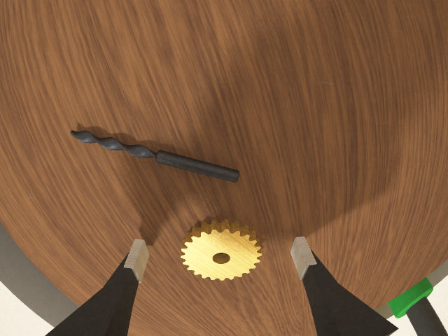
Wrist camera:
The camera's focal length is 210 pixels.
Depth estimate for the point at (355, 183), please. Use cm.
9.6 centimetres.

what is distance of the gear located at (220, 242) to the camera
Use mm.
99 millimetres.

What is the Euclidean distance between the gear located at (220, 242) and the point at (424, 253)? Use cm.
25.0 centimetres.

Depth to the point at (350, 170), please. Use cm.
9.3 centimetres.

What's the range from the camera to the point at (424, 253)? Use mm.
145 millimetres.

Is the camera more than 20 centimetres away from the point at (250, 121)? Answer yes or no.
No.

